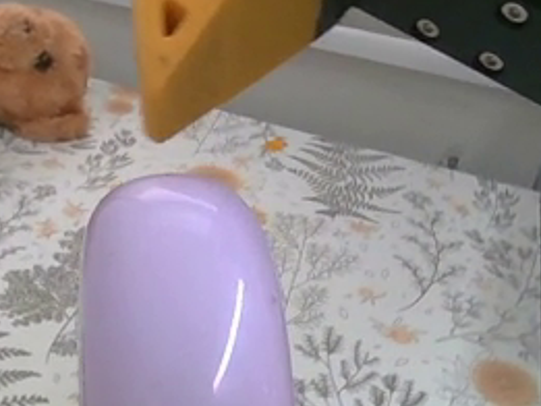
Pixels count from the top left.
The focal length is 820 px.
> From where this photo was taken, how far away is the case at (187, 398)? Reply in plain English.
The case at (187, 398) lies at roughly 70 millimetres from the camera.
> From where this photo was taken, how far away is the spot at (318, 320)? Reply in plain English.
The spot at (318, 320) lies at roughly 532 millimetres from the camera.
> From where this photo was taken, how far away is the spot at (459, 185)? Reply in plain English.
The spot at (459, 185) lies at roughly 708 millimetres from the camera.
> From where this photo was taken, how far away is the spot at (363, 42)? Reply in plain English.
The spot at (363, 42) lies at roughly 813 millimetres from the camera.
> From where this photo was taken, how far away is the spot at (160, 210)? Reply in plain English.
The spot at (160, 210) lies at roughly 81 millimetres from the camera.
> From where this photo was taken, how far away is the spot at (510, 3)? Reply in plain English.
The spot at (510, 3) lies at roughly 170 millimetres from the camera.
